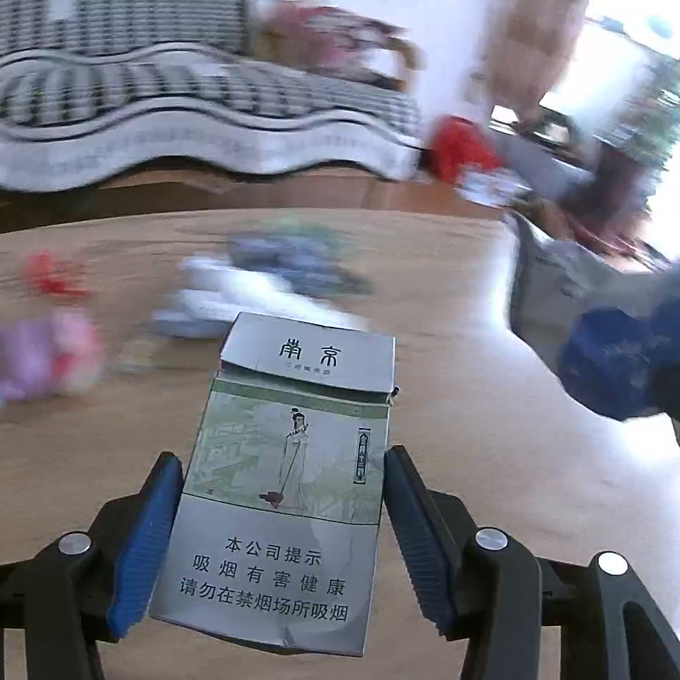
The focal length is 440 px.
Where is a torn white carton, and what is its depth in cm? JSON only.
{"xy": [274, 543], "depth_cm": 10.4}
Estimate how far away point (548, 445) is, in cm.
28.6
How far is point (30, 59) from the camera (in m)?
0.85
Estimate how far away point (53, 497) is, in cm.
19.9
